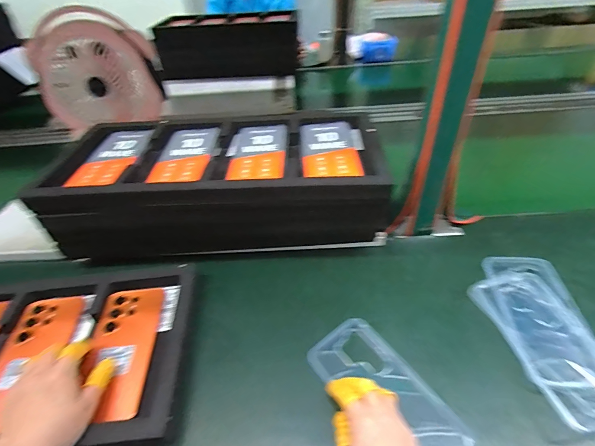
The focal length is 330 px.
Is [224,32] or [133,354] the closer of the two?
[133,354]

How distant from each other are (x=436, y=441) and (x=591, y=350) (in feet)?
0.681

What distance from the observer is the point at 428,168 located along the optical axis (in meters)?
0.460

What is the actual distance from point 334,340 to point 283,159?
25.6cm

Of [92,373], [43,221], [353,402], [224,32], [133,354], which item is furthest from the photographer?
[224,32]

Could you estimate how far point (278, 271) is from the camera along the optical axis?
0.500 metres

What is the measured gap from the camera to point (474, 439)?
335mm

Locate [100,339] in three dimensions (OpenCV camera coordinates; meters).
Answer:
(-0.246, 0.146, 0.419)

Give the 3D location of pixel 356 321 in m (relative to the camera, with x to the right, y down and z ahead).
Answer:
(0.074, 0.123, 0.420)

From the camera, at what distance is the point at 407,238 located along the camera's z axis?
0.537m

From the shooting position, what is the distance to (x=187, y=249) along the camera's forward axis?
0.523m

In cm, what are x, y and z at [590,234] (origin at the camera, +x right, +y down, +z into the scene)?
(46.4, 1.7, 52.9)

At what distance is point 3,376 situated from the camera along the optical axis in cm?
39.1

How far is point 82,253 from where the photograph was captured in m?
0.518

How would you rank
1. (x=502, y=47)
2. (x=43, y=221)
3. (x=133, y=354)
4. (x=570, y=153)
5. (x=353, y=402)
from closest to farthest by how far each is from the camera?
(x=353, y=402), (x=133, y=354), (x=43, y=221), (x=570, y=153), (x=502, y=47)

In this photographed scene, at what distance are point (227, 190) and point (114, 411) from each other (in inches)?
10.62

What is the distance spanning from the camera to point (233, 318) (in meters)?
0.447

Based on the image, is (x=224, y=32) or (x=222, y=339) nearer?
(x=222, y=339)

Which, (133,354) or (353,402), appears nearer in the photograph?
(353,402)

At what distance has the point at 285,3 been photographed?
1413mm

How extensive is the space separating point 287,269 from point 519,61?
222.4 cm

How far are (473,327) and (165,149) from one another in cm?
51.5

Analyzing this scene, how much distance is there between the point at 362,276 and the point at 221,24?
3.335 ft
